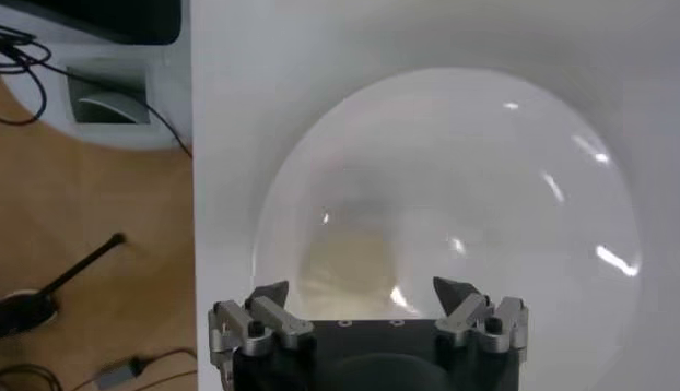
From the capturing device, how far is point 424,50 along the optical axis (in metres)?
0.298

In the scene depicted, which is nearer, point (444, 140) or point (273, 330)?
point (273, 330)

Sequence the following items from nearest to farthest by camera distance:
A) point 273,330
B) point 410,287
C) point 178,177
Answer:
1. point 273,330
2. point 410,287
3. point 178,177

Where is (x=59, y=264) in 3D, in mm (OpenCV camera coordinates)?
(-807, 200, 1035)

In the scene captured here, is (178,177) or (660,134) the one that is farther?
(178,177)

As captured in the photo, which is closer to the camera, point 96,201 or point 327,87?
point 327,87

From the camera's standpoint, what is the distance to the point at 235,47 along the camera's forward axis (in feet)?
0.972

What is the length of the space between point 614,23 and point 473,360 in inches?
12.39

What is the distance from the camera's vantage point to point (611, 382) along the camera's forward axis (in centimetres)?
31.8

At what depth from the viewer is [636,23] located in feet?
0.972

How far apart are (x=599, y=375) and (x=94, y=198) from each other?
117.1cm

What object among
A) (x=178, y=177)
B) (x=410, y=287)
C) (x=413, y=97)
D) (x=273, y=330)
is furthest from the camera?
(x=178, y=177)

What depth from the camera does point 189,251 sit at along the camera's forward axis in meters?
1.020

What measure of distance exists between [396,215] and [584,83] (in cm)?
19.4

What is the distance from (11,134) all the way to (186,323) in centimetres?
71.1

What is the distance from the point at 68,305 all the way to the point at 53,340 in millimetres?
119

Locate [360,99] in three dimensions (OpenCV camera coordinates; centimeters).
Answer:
(1.6, -7.3, 27.7)

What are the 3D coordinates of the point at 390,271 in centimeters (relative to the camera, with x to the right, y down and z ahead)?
(4.3, 6.5, 30.5)

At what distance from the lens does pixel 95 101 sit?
78.0cm

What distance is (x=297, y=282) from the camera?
0.983ft

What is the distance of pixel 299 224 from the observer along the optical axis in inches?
11.48

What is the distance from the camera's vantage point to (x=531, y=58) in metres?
0.299

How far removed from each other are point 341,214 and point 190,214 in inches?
32.61
